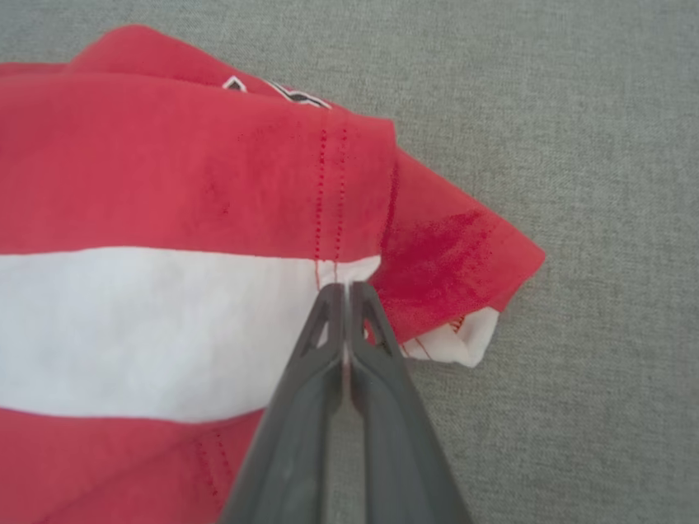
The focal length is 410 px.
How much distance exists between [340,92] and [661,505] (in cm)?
17.8

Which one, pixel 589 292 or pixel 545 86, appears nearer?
pixel 589 292

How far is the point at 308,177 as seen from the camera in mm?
108

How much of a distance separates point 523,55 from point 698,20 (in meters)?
0.073

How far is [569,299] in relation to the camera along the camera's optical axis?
128 millimetres

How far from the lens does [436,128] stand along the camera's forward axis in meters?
0.151

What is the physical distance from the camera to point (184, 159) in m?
0.106

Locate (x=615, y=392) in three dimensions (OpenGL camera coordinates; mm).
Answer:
(83, -41, -119)

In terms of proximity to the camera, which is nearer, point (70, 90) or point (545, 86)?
point (70, 90)

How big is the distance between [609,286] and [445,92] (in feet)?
0.301

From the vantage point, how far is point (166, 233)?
0.105m

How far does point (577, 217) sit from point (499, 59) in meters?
0.070

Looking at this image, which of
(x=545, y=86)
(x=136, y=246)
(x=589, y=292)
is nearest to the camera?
(x=136, y=246)

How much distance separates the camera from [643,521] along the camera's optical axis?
0.360 ft

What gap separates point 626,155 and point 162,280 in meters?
0.156

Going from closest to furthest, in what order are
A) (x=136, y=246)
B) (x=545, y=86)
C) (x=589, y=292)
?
(x=136, y=246), (x=589, y=292), (x=545, y=86)

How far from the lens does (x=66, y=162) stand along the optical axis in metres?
0.109

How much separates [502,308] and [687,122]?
99 millimetres

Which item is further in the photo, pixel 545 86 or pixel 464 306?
pixel 545 86

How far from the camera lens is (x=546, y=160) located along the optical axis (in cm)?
14.2

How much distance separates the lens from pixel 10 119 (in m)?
0.112

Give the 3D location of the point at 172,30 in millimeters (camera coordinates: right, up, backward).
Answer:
(-79, 103, -184)

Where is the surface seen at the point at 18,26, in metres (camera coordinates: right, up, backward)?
(-0.163, 0.116, -0.200)
